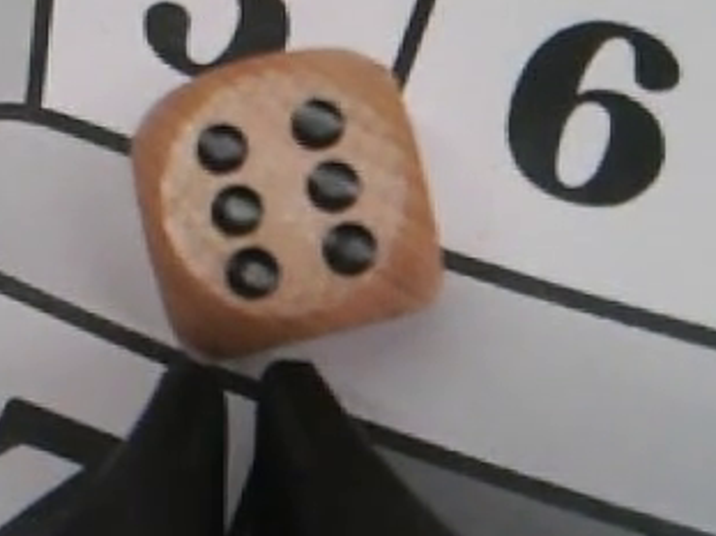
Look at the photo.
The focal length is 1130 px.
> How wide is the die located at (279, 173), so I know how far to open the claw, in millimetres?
29
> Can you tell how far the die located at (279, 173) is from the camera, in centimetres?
11.4
